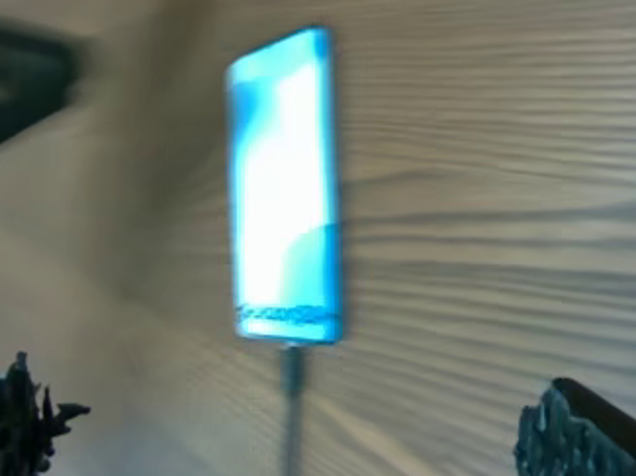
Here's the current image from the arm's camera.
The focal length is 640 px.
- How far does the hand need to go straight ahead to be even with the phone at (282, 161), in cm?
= 23.2
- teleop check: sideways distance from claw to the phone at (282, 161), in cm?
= left by 1.4
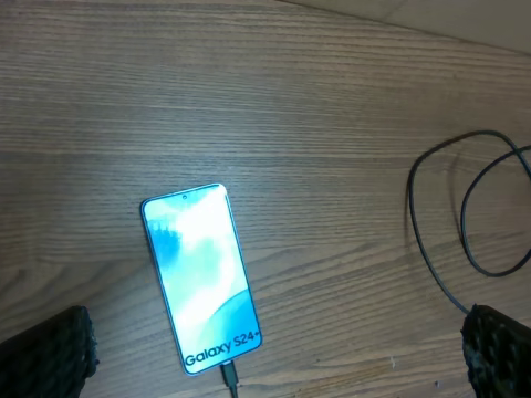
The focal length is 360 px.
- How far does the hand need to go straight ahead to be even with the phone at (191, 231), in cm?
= 20.0
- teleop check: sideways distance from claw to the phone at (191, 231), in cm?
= left by 6.6
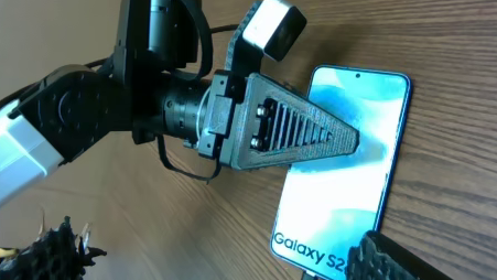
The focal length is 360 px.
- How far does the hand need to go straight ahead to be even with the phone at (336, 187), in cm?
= 16.2
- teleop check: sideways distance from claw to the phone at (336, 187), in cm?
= right by 8.5
